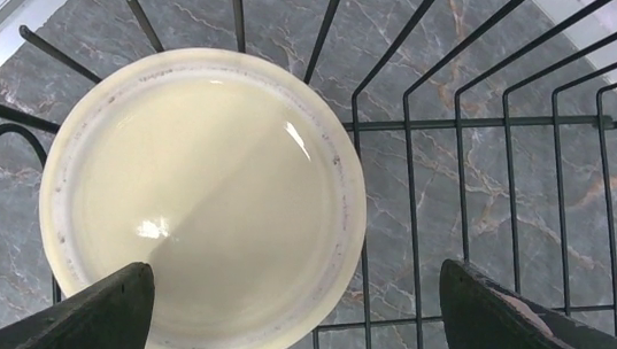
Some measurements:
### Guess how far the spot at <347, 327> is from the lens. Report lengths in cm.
Looking through the camera, the spot at <347, 327> is about 24.5cm away.

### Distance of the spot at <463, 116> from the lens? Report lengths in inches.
The spot at <463, 116> appears at a camera distance of 11.0in.

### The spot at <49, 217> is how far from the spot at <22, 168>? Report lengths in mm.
A straight line from the spot at <22, 168> to the spot at <49, 217> would be 126mm long.

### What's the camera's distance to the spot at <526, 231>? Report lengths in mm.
The spot at <526, 231> is at a depth of 278mm.

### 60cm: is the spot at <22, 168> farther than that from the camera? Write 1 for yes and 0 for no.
0

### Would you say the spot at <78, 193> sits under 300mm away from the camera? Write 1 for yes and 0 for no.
1

